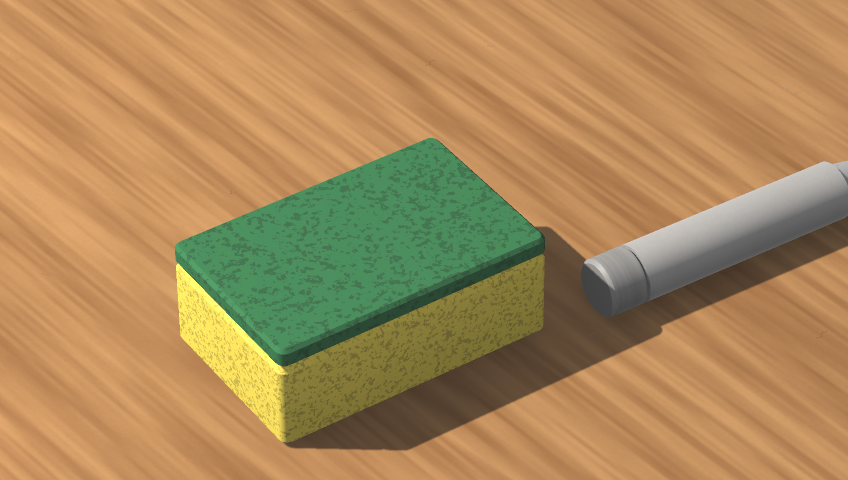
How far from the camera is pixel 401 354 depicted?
0.968m

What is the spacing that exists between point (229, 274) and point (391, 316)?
0.046 meters

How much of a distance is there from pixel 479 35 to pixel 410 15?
2.4 centimetres

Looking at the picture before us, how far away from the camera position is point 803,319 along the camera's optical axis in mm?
1002

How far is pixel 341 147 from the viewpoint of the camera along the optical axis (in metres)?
1.064

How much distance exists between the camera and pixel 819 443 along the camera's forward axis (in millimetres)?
963

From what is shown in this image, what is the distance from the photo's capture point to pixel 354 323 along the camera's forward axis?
0.951m

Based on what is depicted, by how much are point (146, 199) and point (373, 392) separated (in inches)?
4.49

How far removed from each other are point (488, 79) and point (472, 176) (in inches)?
3.82

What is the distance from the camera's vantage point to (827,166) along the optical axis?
1.028 metres

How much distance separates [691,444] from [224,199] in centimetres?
16.7

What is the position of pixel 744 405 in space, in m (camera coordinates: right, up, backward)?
(0.087, -0.045, -0.975)

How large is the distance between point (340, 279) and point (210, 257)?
0.036 m

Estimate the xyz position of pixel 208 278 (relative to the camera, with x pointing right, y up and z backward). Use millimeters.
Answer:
(-58, -10, -965)

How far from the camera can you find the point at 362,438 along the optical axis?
3.168ft

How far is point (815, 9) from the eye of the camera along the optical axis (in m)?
1.117

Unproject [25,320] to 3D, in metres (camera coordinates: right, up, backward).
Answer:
(-0.111, -0.022, -1.004)

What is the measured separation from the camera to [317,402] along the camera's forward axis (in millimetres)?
959
